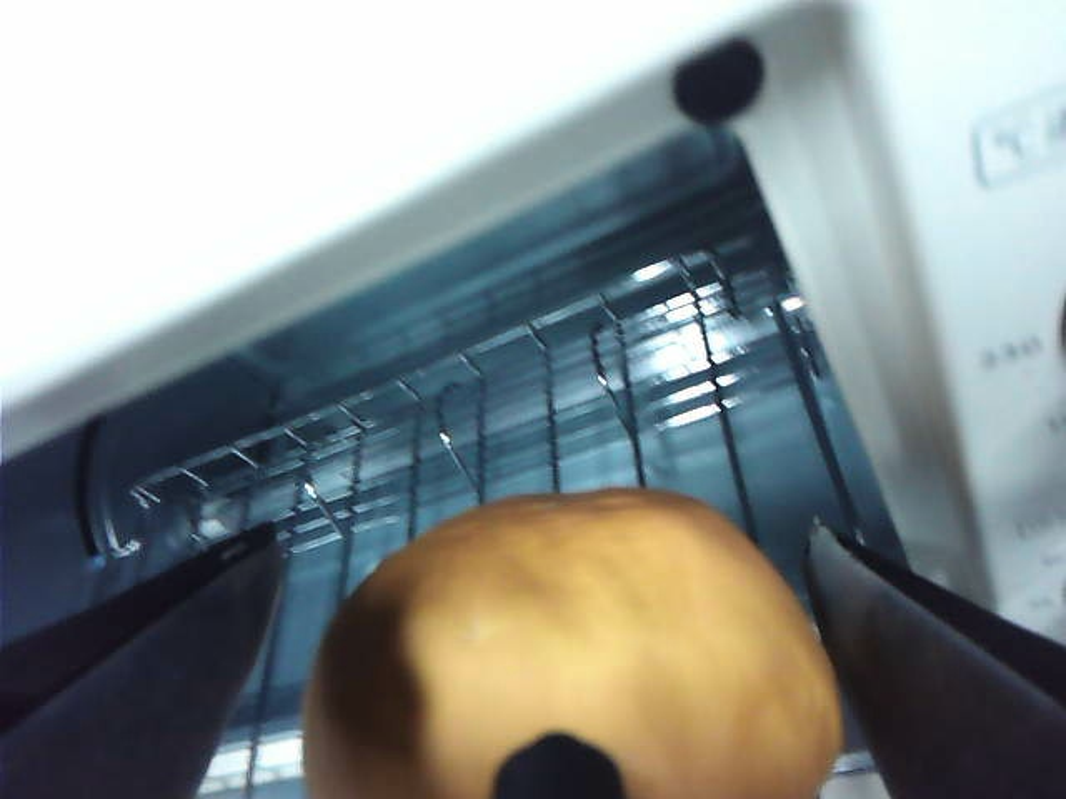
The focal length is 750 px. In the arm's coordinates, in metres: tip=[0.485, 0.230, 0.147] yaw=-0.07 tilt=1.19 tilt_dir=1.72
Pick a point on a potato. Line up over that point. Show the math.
Potato: at (575, 650)
Where the gripper would land: (545, 542)
Gap right in the image ~ 0.014 m
Gap up in the image ~ -0.031 m
Image right, in the arm's axes = (cos(yaw), sin(yaw)) = (cos(-0.07), sin(-0.07)) = (0.998, -0.070)
Image up, in the arm's axes = (-sin(yaw), cos(yaw)) = (0.070, 0.998)
Move = gap right * image right + gap up * image up = 0.014 * (0.998, -0.070) + (-0.031) * (0.070, 0.998) = (0.012, -0.032) m
Goal = tip + move = (0.485, 0.230) + (0.012, -0.032) = (0.497, 0.198) m
Distance to move = sqrt(0.012**2 + (-0.032)**2) = 0.034 m
Lined up to begin with (within 0.02 m)? 0.034 >= 0.02, so no
